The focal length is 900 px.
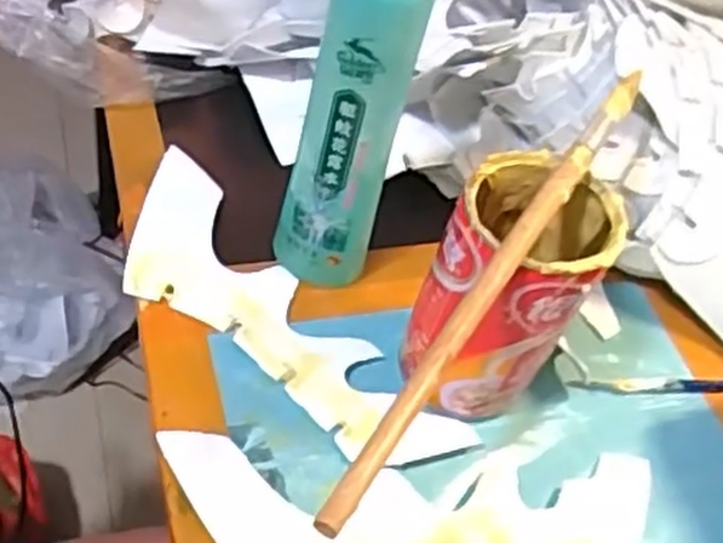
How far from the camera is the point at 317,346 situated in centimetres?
45.7

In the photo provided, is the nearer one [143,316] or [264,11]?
[143,316]

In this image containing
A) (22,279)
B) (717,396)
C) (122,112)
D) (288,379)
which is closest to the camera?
(288,379)

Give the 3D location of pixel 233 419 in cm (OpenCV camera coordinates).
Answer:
(-6.1, 7.1, 42.4)

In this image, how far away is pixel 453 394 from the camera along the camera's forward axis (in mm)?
433

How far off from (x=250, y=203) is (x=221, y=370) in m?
0.124

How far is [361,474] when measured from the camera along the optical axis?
27.9cm

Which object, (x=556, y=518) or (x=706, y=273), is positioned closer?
(x=556, y=518)

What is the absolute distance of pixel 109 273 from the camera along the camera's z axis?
4.110 feet

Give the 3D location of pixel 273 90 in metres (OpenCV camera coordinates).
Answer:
(-0.056, -0.113, 0.566)

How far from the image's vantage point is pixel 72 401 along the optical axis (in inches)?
49.26

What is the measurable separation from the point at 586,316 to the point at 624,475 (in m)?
0.093

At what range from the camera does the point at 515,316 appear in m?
0.382

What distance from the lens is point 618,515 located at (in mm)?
424

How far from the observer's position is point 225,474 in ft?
1.308

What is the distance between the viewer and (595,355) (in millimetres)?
491

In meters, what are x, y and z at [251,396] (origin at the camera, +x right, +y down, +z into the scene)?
(-0.054, 0.061, 0.435)

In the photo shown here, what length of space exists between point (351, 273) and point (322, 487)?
12.3 centimetres

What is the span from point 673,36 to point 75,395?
998 mm

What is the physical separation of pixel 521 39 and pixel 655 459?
8.63 inches

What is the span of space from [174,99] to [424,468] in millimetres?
276

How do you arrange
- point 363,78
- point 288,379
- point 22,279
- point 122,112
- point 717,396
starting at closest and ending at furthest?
point 363,78, point 288,379, point 717,396, point 122,112, point 22,279

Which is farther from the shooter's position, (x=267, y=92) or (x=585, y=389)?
(x=267, y=92)
